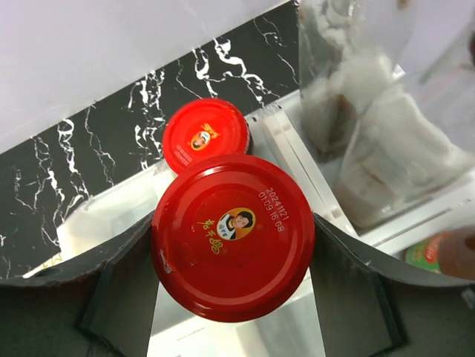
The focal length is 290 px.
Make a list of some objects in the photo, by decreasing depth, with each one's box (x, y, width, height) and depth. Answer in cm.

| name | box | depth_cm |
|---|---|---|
| clear plastic container | [299, 0, 118, 159] | 15.9 |
| clear plastic container | [332, 24, 143, 204] | 12.7 |

